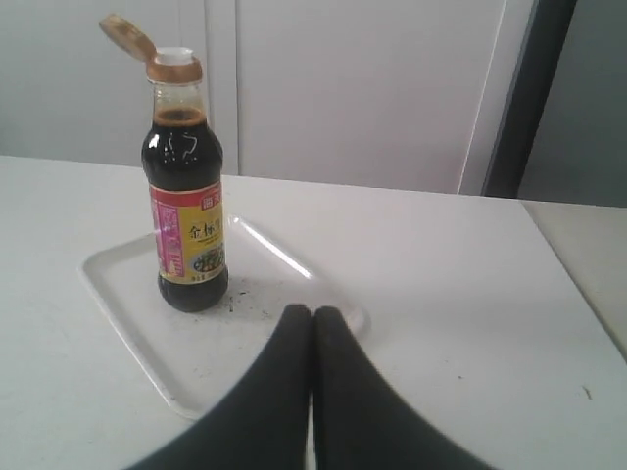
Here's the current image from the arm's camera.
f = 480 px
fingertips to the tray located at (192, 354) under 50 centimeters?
Yes
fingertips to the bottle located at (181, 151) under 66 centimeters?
Yes
